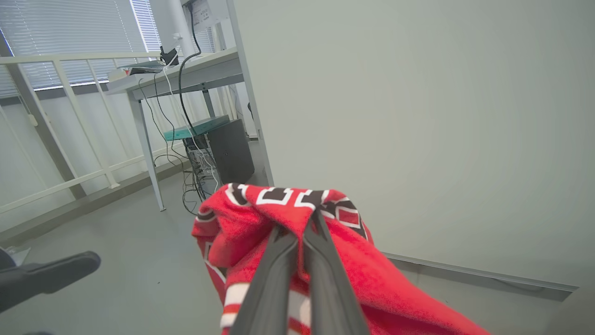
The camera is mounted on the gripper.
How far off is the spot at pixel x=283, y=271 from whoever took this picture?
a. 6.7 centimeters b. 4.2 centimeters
a
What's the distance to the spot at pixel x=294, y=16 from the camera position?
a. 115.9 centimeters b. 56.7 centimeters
b
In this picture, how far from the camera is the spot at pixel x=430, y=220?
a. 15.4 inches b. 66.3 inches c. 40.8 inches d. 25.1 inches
d
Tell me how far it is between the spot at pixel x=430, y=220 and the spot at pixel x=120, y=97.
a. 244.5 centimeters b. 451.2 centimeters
a
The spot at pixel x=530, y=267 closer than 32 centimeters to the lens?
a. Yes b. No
b
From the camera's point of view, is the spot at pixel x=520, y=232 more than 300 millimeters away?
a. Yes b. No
a
